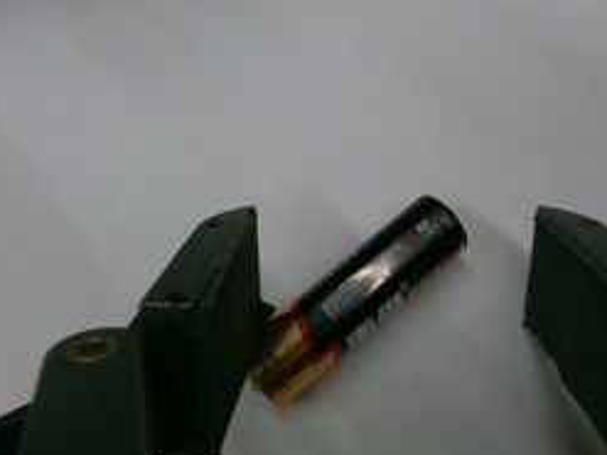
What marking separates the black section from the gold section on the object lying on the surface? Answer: A thin red band separates the black section from the gold section.
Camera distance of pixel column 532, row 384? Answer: 9.7 cm
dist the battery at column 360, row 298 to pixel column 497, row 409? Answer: 3.2 cm
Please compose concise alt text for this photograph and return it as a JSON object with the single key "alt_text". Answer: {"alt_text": "A black and gold battery lying on a plain pale surface between two dark gripper fingers."}
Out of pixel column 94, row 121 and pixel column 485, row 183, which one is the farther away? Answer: Pixel column 94, row 121
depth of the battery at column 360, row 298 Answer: 10.1 cm
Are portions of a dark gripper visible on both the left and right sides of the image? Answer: Yes, dark gripper parts are visible on both sides of the image.
